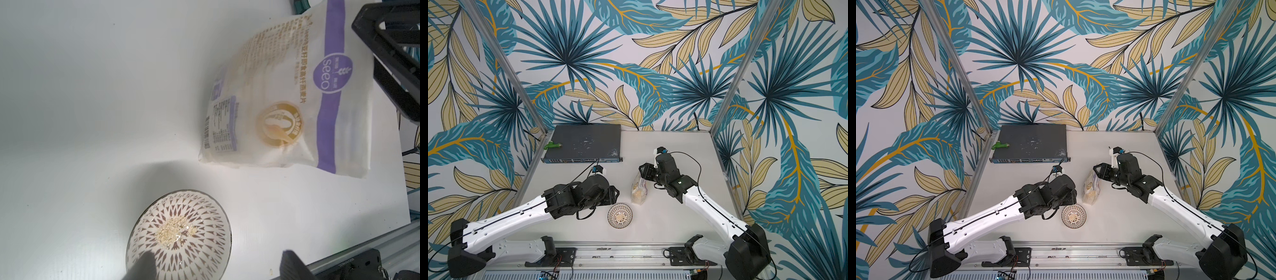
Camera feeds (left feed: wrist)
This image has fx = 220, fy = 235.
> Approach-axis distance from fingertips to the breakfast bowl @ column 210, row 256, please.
Approx. 11.0 cm.
